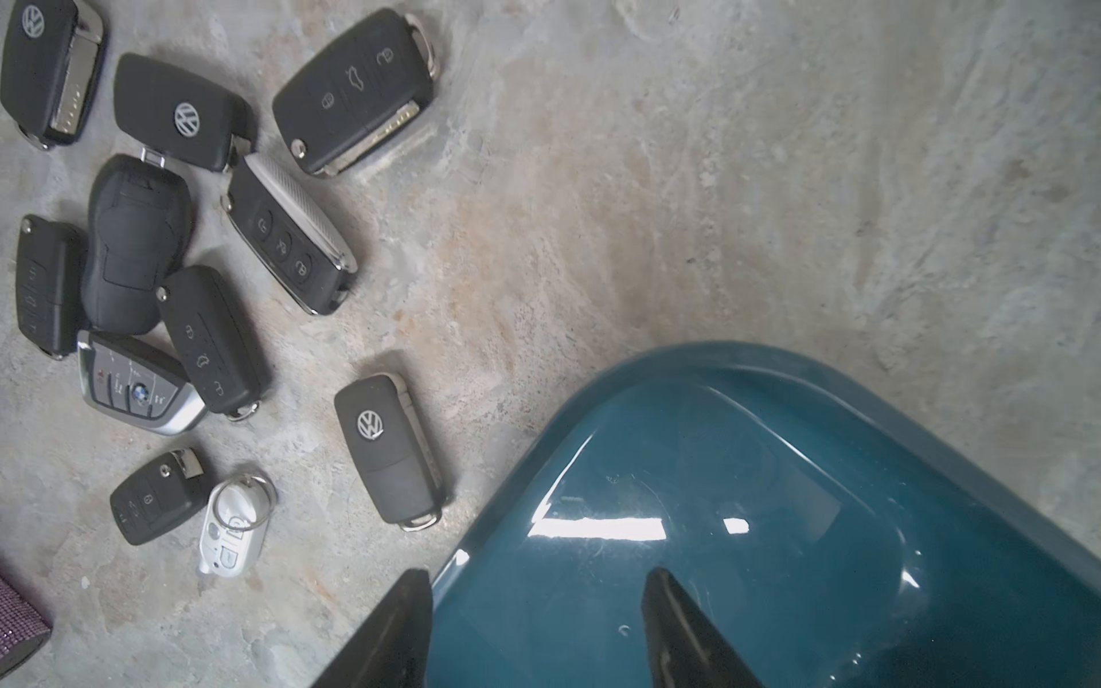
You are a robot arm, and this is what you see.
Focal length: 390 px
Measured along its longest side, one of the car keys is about 7.9 centimetres.
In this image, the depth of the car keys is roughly 17.8 centimetres.
